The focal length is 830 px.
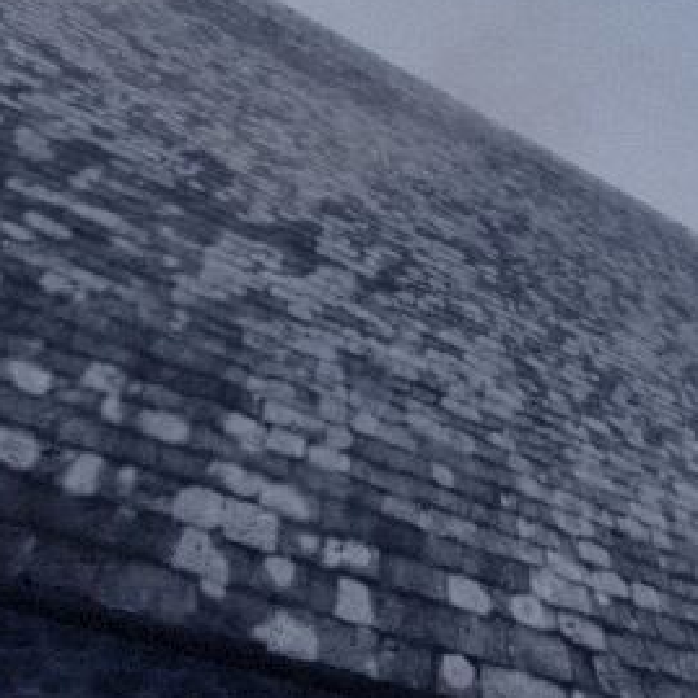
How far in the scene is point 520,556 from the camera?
6445 mm

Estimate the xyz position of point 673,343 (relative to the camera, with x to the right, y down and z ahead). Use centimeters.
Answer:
(418, -7, 1014)

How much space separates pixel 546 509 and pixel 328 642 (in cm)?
248

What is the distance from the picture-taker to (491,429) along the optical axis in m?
7.31

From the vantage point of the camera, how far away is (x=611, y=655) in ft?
20.3

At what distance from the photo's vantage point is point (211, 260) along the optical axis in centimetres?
721

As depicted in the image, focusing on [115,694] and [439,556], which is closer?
[115,694]

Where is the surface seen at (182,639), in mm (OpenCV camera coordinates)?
(-878, 1608, 4962)

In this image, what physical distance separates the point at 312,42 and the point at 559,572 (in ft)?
26.5

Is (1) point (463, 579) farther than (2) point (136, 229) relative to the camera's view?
No

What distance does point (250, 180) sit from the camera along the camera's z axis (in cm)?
840

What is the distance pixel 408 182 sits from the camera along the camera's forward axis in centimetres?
998

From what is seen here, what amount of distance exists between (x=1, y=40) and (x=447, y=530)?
6132 mm

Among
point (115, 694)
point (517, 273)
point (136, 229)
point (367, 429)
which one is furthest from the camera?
point (517, 273)

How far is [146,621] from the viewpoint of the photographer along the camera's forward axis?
4.90 m

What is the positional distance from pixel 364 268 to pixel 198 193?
5.53 ft

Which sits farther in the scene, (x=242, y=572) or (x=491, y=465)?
(x=491, y=465)

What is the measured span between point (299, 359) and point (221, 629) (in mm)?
2380

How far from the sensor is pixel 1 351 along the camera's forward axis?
5674mm

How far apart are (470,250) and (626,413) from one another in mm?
2566

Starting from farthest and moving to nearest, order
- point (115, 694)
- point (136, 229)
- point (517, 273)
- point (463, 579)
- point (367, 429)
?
point (517, 273)
point (136, 229)
point (367, 429)
point (463, 579)
point (115, 694)

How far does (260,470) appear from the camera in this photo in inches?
233

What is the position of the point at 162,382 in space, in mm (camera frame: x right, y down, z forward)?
(-1241, 215, 6065)
